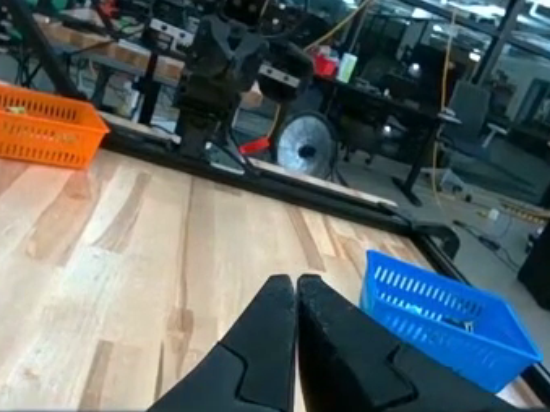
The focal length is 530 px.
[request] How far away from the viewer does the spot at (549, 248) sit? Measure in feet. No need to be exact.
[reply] ~11 ft
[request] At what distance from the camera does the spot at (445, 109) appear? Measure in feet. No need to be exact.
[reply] ~12 ft
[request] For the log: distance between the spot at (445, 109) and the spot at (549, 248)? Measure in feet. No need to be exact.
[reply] ~4 ft
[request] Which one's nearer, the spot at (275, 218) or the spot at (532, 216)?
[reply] the spot at (275, 218)
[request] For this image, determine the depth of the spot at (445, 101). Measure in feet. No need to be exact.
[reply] ~12 ft
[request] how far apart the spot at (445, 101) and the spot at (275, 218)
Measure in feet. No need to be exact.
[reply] ~11 ft
